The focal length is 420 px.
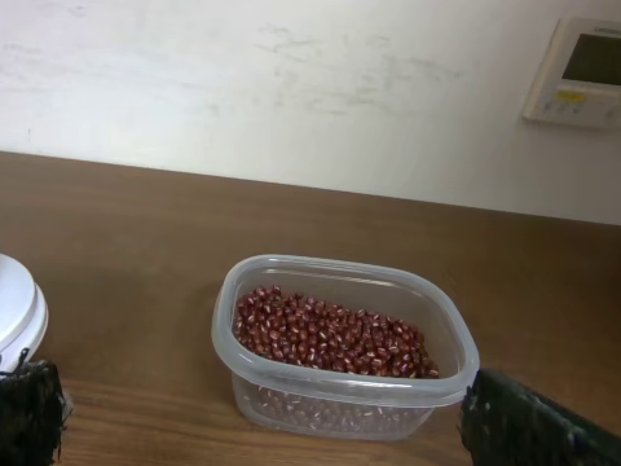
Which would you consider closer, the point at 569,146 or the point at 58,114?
the point at 58,114

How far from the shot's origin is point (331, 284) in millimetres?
323

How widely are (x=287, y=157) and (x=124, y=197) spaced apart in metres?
0.232

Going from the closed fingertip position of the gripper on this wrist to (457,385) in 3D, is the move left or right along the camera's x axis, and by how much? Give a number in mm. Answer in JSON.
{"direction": "right", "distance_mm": 90}

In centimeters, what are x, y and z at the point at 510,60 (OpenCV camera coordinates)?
(25.5, -22.2, 56.3)

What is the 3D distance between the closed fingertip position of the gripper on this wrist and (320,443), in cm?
20.5

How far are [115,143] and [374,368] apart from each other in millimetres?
491

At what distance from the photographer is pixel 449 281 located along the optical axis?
1.544ft

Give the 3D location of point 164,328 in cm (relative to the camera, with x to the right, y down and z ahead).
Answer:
(-11.9, 7.8, 33.4)

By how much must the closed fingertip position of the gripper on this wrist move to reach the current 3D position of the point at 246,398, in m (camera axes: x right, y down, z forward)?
(-0.030, 0.067, 0.161)

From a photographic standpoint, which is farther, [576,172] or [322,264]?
[576,172]

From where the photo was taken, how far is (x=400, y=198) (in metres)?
0.649

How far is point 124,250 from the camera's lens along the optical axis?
417mm

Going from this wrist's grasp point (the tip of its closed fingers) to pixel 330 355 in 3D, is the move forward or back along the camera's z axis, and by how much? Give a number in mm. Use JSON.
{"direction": "forward", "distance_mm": 182}

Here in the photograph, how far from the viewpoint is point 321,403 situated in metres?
0.241

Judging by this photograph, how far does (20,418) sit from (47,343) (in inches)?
10.56

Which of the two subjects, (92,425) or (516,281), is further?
(516,281)

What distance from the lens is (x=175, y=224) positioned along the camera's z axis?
47.7 centimetres

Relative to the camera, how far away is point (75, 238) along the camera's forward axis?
0.417 metres

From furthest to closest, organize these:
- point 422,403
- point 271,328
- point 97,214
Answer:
1. point 97,214
2. point 271,328
3. point 422,403

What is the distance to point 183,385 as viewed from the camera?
11.41 inches

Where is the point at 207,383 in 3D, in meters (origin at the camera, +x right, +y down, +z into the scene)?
(-0.074, 0.108, 0.295)

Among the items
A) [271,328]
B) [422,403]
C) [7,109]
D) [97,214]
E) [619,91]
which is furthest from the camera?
[619,91]

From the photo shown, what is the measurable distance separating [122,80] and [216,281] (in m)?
0.330

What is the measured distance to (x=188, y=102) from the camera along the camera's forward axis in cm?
56.0

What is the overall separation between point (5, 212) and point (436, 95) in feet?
1.811

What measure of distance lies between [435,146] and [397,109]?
0.079 m
